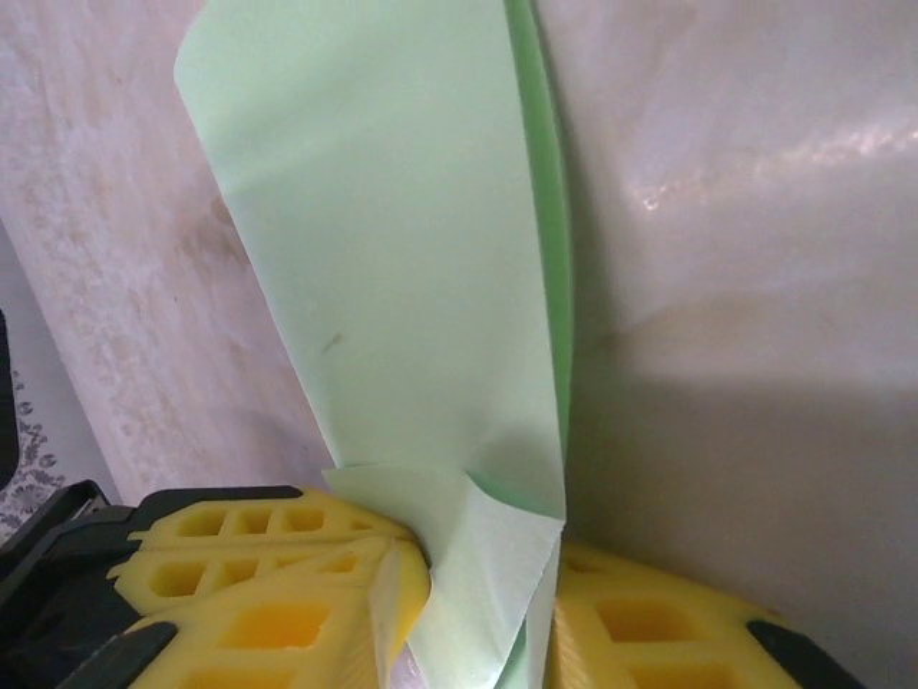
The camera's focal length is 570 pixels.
horizontal and vertical TCP correction for the paper at (359, 122): Left by 17 millimetres / up by 66 millimetres
the paper at (359, 122) forward offset from the jaw tips along the approach axis: 32 millimetres
